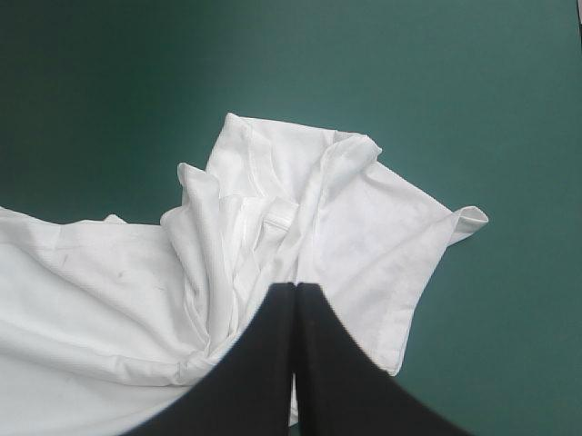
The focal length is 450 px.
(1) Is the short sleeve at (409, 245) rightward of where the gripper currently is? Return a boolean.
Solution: true
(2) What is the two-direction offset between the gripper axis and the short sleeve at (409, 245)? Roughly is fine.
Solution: right: 0.11 m, then down: 0.11 m
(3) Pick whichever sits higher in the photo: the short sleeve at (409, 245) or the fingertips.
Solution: the short sleeve at (409, 245)
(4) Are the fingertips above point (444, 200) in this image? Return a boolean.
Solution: false
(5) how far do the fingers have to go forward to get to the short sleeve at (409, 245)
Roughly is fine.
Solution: 0.27 m
